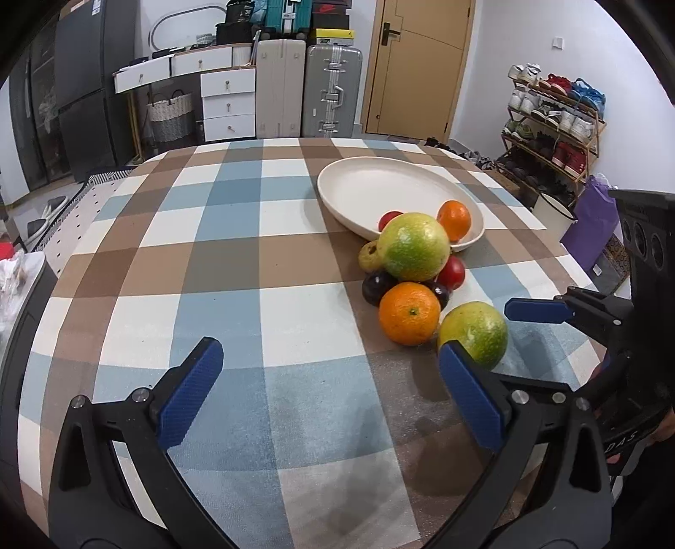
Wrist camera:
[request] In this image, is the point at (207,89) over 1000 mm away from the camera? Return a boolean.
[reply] true
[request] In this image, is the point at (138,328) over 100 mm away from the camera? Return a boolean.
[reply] true
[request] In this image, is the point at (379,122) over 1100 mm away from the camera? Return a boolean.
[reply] true
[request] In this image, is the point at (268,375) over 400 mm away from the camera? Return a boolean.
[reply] false
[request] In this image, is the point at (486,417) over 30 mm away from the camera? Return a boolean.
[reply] true
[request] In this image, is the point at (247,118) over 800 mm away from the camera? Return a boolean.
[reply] true
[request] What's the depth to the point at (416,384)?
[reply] approximately 171 mm
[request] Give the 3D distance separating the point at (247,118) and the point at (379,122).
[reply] approximately 1376 mm
